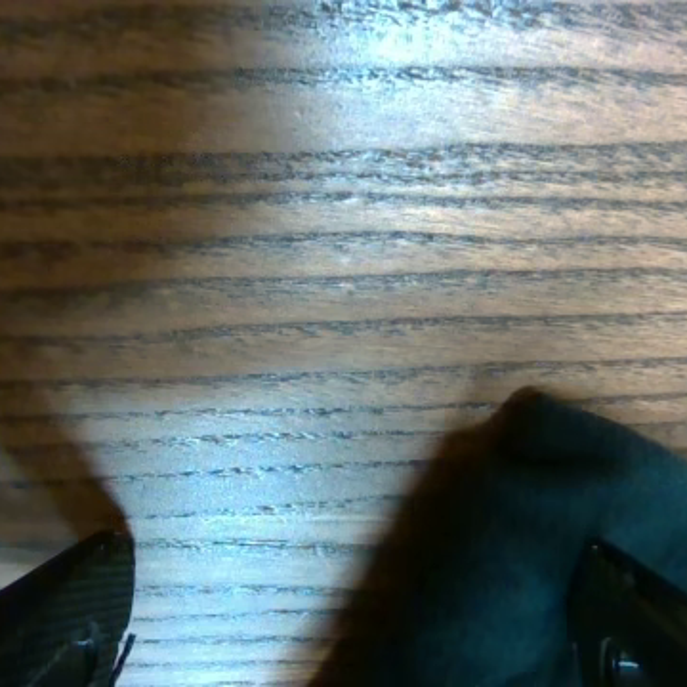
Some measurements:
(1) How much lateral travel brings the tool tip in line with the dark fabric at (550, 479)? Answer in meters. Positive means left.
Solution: -0.034
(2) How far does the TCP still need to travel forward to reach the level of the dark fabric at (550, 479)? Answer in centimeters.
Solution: 1.5
